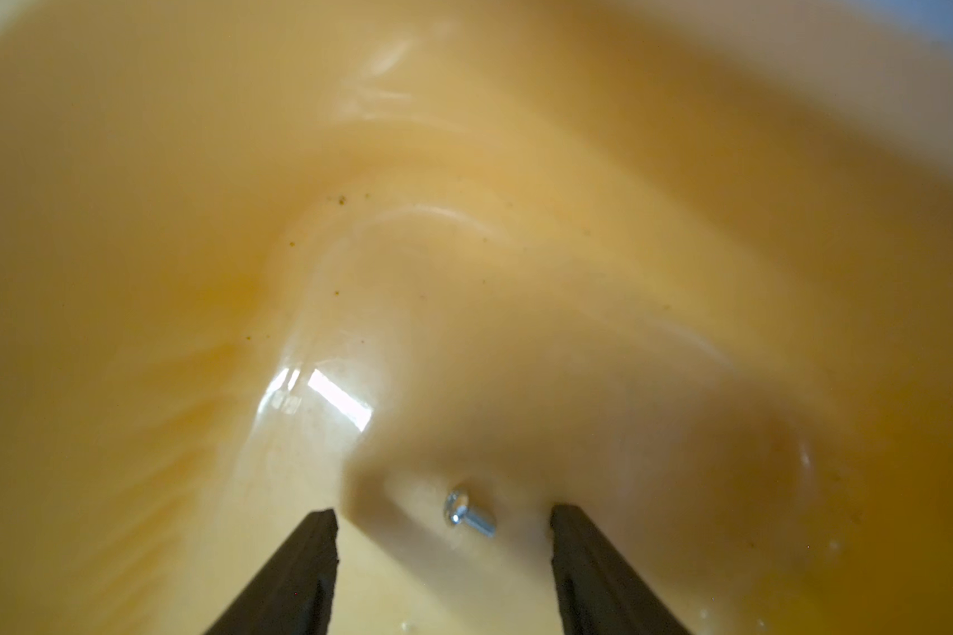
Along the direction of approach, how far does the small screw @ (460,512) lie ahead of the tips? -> ~0.3 inches
